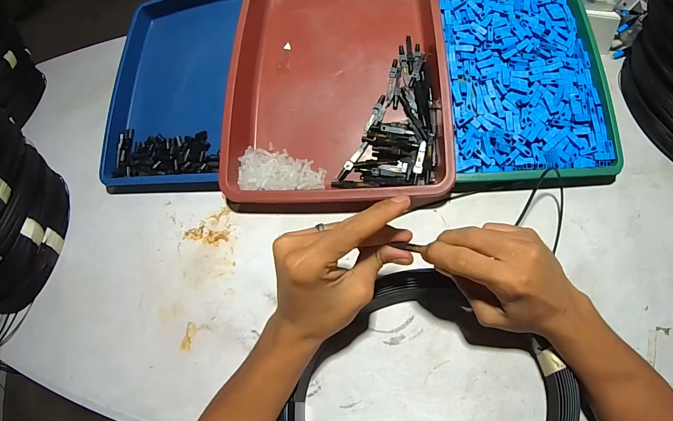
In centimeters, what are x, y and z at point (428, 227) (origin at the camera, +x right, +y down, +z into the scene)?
(10.0, 1.9, 40.4)

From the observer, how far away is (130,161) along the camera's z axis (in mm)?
492

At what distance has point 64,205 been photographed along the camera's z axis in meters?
0.482

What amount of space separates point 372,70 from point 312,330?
33.4cm

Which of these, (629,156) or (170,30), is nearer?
(629,156)

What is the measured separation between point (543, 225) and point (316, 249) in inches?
10.99

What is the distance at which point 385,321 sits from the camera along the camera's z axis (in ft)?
1.174

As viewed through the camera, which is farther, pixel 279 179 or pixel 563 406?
pixel 279 179

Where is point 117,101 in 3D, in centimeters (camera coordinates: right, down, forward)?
(-34.9, -15.6, 49.7)

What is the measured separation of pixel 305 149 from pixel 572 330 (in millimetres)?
353

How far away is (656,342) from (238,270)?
47.3 cm

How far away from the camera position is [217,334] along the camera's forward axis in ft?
1.219

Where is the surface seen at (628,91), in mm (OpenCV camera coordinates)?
(455, -177, 436)

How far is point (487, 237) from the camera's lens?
257 mm

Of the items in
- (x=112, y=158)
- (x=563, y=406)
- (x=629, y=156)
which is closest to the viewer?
(x=563, y=406)

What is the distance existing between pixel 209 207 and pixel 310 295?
25.5 cm

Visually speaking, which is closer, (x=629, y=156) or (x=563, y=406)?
(x=563, y=406)

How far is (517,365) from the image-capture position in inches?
12.18

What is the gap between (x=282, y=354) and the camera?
27.8 centimetres

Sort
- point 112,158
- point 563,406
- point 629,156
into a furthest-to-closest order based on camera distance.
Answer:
point 112,158 → point 629,156 → point 563,406

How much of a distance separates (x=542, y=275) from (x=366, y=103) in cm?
30.3

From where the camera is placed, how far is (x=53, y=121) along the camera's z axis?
0.611 meters

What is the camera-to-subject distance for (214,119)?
1.602ft
